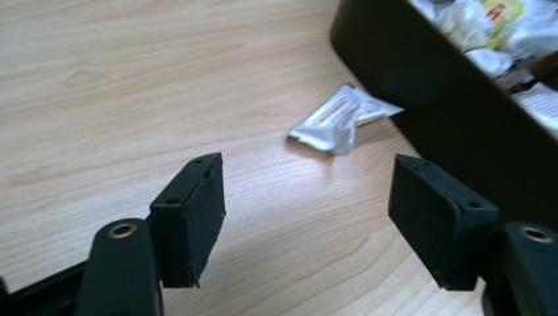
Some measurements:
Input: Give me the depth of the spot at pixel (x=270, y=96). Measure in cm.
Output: 18.8 centimetres
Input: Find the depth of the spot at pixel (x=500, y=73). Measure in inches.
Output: 5.9 inches
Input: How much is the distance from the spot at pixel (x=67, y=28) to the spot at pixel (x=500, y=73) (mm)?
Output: 264 millimetres
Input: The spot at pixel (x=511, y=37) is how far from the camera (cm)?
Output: 16.9 centimetres
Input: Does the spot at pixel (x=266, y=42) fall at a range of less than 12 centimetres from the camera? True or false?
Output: false
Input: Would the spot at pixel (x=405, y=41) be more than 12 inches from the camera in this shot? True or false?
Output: false
